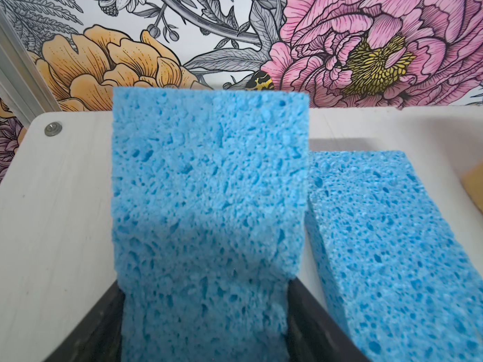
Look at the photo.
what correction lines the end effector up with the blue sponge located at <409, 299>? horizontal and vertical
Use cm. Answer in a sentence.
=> Lining the jaws up with the blue sponge located at <409, 299> requires a translation of 9.7 cm to the right and 1.9 cm down.
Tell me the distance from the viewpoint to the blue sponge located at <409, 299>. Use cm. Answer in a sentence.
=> In camera coordinates, the blue sponge located at <409, 299> has a depth of 11.0 cm.
